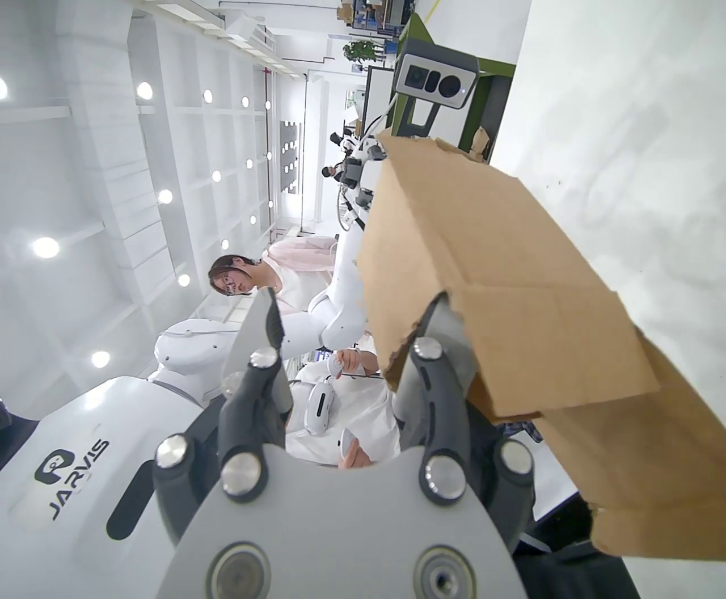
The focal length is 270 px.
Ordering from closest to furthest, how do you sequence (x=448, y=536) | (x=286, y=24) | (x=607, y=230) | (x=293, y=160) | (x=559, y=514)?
(x=448, y=536), (x=607, y=230), (x=559, y=514), (x=286, y=24), (x=293, y=160)

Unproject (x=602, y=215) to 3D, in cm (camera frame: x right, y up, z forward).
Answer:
(26.5, 7.8, 26.8)

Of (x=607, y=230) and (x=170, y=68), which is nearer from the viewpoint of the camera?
(x=607, y=230)

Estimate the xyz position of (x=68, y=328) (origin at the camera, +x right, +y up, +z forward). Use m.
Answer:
(-3.560, -0.485, 3.142)

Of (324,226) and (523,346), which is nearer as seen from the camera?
(523,346)

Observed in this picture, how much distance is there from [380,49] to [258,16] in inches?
84.08

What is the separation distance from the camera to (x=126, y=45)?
329.8 centimetres

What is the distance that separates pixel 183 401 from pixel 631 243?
52.8 centimetres

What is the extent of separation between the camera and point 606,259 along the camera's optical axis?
262 mm

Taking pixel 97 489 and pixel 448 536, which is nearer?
pixel 448 536

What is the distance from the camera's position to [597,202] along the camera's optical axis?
0.901 ft

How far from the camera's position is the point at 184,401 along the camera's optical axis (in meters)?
0.34

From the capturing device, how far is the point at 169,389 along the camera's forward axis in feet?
1.16

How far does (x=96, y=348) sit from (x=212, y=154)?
12.285 feet

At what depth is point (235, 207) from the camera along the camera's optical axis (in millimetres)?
5857

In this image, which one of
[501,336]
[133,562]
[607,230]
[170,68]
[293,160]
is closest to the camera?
[501,336]

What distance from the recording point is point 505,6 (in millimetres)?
1432

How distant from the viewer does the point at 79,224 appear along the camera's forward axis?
325.6cm

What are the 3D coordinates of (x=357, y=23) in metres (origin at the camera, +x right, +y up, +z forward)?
(0.051, 4.338, 4.125)

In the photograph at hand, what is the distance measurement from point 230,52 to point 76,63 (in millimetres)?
3083

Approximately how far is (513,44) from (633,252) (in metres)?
1.83

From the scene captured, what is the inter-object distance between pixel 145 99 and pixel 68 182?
1660 mm

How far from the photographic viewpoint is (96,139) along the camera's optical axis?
315.6cm
